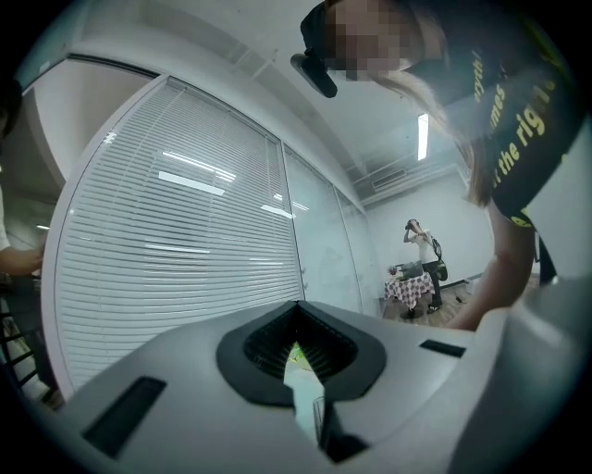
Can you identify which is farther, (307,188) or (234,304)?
(307,188)

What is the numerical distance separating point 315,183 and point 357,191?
2866 millimetres

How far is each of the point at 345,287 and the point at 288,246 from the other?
32.63 inches

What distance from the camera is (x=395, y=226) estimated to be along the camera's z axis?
3.33 meters

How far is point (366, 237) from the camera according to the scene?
114.74 inches

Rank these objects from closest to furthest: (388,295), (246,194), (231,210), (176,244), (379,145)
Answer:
(176,244)
(231,210)
(246,194)
(388,295)
(379,145)

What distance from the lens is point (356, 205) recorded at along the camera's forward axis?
10.048 feet

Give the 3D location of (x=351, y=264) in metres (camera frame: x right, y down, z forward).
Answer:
(0.672, 0.362, 1.613)

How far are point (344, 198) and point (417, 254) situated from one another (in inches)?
99.48

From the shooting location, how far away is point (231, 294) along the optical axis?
539 millimetres

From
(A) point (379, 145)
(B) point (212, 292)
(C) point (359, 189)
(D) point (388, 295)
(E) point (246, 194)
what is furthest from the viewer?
(C) point (359, 189)

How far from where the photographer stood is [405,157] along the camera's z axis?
2.70 meters

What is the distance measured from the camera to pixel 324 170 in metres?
1.95

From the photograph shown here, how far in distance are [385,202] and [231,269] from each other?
4.34 m

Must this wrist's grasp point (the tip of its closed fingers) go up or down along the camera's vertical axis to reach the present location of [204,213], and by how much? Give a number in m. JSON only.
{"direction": "up", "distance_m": 0.147}

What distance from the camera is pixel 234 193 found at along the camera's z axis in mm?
696

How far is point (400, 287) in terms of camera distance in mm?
1861

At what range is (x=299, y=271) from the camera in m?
0.86

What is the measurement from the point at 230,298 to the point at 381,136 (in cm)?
353.3

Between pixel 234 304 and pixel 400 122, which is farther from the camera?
pixel 400 122

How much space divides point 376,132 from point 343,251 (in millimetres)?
2543

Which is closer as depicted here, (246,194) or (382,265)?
(246,194)

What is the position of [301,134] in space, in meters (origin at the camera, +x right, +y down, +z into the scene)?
(0.074, -1.438, 1.752)

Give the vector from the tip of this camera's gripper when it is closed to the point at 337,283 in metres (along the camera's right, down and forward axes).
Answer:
(0.366, 0.393, 1.088)

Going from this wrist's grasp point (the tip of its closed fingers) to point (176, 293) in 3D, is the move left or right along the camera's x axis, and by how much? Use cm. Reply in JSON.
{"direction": "left", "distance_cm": 43.0}

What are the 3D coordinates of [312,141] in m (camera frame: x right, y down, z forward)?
(0.270, -1.553, 2.052)

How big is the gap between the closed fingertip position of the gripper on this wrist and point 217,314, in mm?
549
